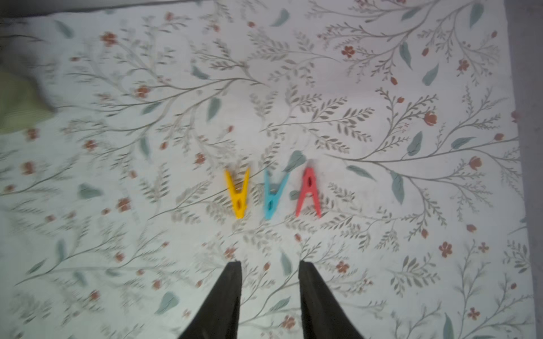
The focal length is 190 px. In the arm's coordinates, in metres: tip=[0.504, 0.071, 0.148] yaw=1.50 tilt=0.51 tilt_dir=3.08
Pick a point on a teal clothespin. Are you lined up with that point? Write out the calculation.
Teal clothespin: at (270, 197)
Where the gripper would land: (270, 218)
Error right in the image: about -0.001 m
Error up in the image: about 0.023 m
Image right, in the arm's axes = (cos(yaw), sin(yaw)) = (cos(1.50), sin(1.50)) = (0.071, 0.997)
Image up, in the arm's axes = (-sin(yaw), cos(yaw)) = (-0.997, 0.071)
Move = error right * image right + error up * image up = -0.001 * (0.071, 0.997) + 0.023 * (-0.997, 0.071) = (-0.023, 0.001) m
Goal = tip + move = (0.504, 0.071) + (-0.023, 0.001) = (0.481, 0.072) m
Distance to move = sqrt((-0.023)^2 + 0.001^2) = 0.023 m
Lined up (within 0.02 m)? 0.023 >= 0.02, so no
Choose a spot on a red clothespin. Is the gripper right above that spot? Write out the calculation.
Red clothespin: at (310, 179)
Where the gripper would land: (270, 218)
Error right in the image: about 0.046 m
Error up in the image: about 0.042 m
Image right, in the arm's axes = (cos(yaw), sin(yaw)) = (cos(1.50), sin(1.50)) = (0.071, 0.997)
Image up, in the arm's axes = (-sin(yaw), cos(yaw)) = (-0.997, 0.071)
Move = error right * image right + error up * image up = 0.046 * (0.071, 0.997) + 0.042 * (-0.997, 0.071) = (-0.039, 0.049) m
Goal = tip + move = (0.504, 0.071) + (-0.039, 0.049) = (0.465, 0.120) m
Distance to move = sqrt((-0.039)^2 + 0.049^2) = 0.063 m
Lined up (within 0.02 m)? 0.063 >= 0.02, so no
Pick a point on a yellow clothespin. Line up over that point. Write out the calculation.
Yellow clothespin: at (238, 197)
Where the gripper would land: (270, 218)
Error right in the image: about -0.039 m
Error up in the image: about 0.022 m
Image right, in the arm's axes = (cos(yaw), sin(yaw)) = (cos(1.50), sin(1.50)) = (0.071, 0.997)
Image up, in the arm's axes = (-sin(yaw), cos(yaw)) = (-0.997, 0.071)
Move = error right * image right + error up * image up = -0.039 * (0.071, 0.997) + 0.022 * (-0.997, 0.071) = (-0.025, -0.037) m
Goal = tip + move = (0.504, 0.071) + (-0.025, -0.037) = (0.479, 0.034) m
Distance to move = sqrt((-0.025)^2 + (-0.037)^2) = 0.045 m
Lined up already (within 0.02 m)? 0.045 >= 0.02, so no
